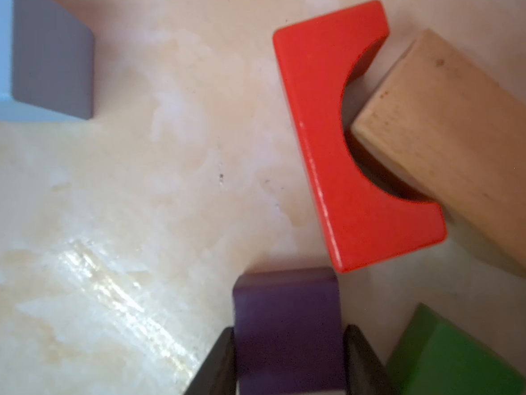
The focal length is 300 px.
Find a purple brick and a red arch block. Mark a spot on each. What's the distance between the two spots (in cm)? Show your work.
Purple brick: at (290, 357), depth ≈ 8.3 cm
Red arch block: at (376, 226), depth ≈ 7.2 cm
Difference across the image ≈ 4.1 cm
Depth difference = 8.3 - 7.2 = 1.1 cm
Straight-line distance = √(difference across the image² + depth difference²) = √(4.1² + 1.1²) = 4.2 cm
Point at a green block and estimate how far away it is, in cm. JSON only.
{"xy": [459, 387], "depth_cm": 8.4}
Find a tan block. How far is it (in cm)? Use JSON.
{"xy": [524, 191], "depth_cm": 7.2}
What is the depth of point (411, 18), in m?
0.103
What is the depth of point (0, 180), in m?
0.101
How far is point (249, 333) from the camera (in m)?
0.083
